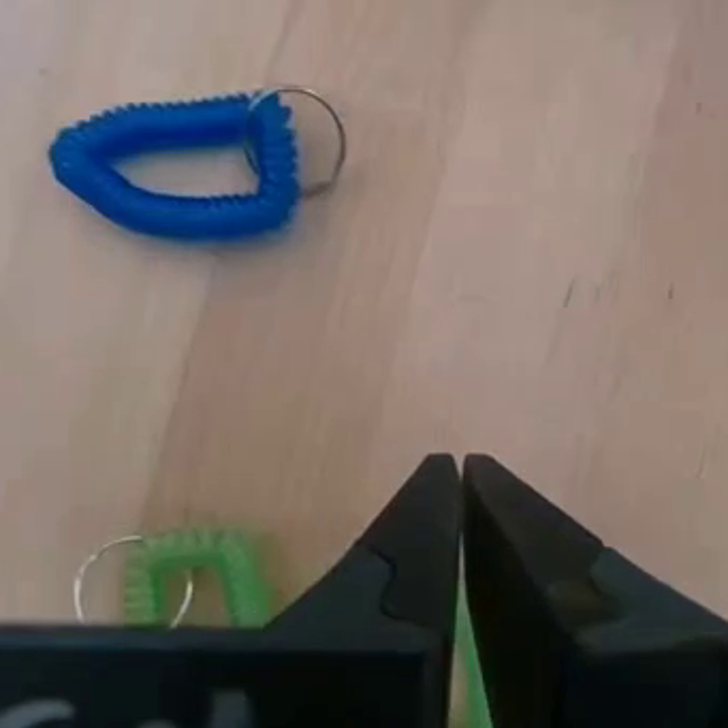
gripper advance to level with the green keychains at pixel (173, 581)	35 millimeters
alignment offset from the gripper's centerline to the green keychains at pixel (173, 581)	61 millimeters left, 41 millimeters down
